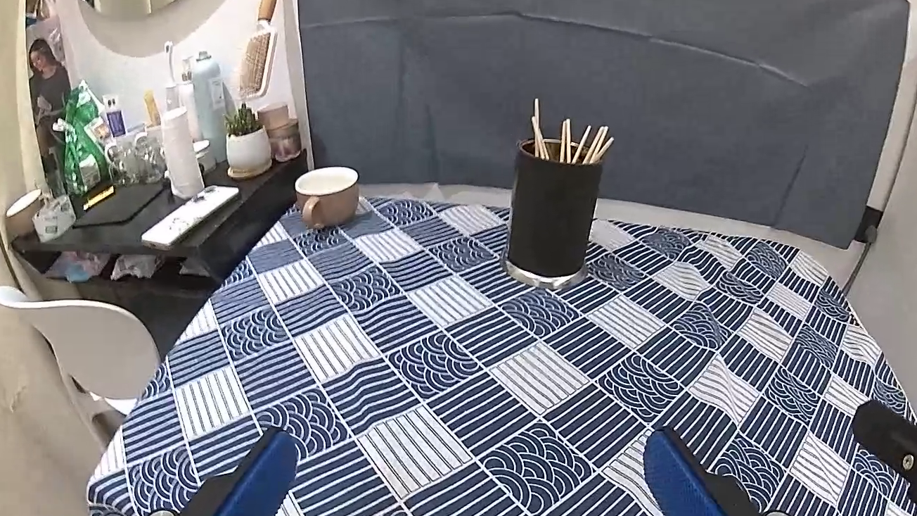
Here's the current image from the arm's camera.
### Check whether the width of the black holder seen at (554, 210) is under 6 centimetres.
No.

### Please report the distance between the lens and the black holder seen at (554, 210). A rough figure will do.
About 48 centimetres.

